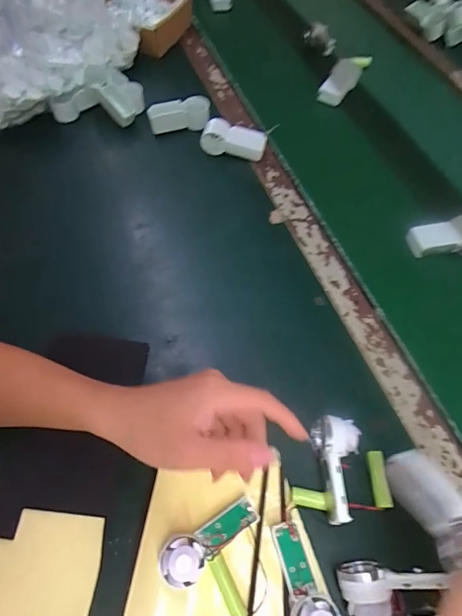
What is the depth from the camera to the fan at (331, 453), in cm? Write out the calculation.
Edges: (340, 417), (329, 523)
Physical span across the line of sight ≈ 10.1 cm
Span in pixels = √((340 - 329)² + (523 - 417)²) = 107 px
Focal length ≈ 390 px
Depth = focal length × physical span / span in pixels = 390 × 10.1 / 107 = 36.8 cm
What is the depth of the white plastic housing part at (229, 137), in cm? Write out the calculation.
Edges: (202, 132), (263, 152)
Physical span across the line of sight ≈ 9.9 cm
Span in pixels = √((263 - 202)² + (152 - 132)²) = 64 px
Depth = focal length × physical span / span in pixels = 390 × 9.9 / 64 = 60.3 cm
